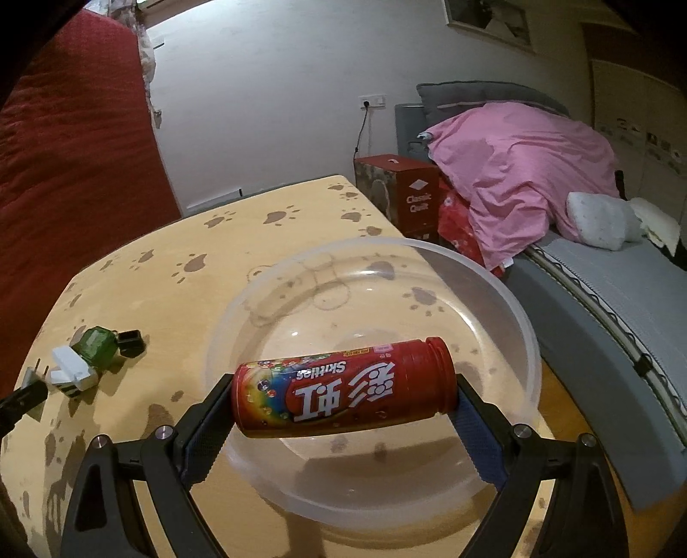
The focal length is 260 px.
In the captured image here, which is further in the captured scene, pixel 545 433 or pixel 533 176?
pixel 533 176

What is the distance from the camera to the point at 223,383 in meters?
0.099

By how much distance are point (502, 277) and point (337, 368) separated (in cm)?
115.5

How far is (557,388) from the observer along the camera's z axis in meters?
0.751

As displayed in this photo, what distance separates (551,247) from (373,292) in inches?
38.52

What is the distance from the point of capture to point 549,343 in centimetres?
80.9

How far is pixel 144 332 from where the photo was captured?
23.9cm

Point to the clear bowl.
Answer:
(521,326)

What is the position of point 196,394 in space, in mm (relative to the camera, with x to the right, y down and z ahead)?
(-119, 73, 179)

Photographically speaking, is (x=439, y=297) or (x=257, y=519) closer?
(x=257, y=519)

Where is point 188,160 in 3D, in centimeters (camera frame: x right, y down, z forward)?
(-100.0, -91.0, 130.1)

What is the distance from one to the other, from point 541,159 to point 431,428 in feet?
3.814

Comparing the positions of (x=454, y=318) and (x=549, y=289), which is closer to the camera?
(x=454, y=318)

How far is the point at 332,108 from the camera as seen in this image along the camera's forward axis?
1343 millimetres

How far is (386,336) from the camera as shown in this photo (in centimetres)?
20.3

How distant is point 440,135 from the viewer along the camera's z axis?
1248mm

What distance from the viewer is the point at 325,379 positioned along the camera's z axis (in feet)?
0.316

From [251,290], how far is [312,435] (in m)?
0.149
